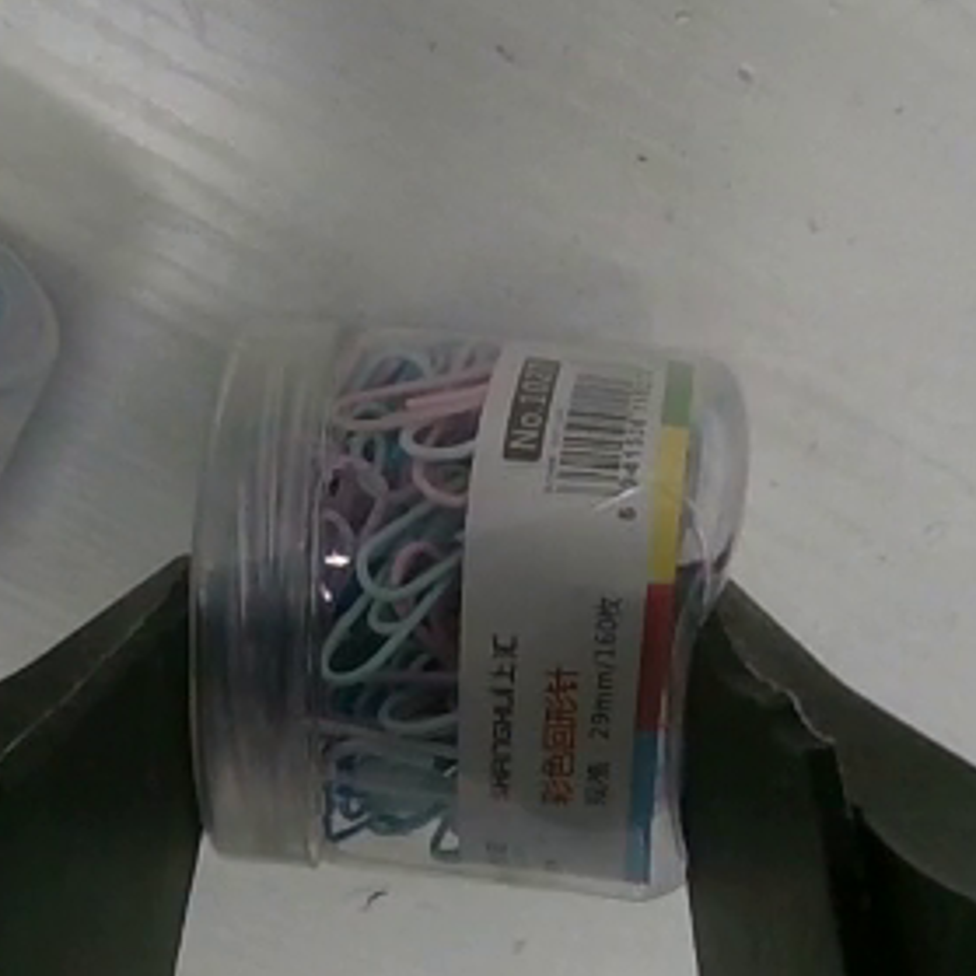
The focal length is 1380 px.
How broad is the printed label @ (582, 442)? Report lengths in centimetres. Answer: roughly 2 cm
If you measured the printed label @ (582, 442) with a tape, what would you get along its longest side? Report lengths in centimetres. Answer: roughly 5 cm
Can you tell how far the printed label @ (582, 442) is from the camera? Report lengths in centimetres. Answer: roughly 13 cm
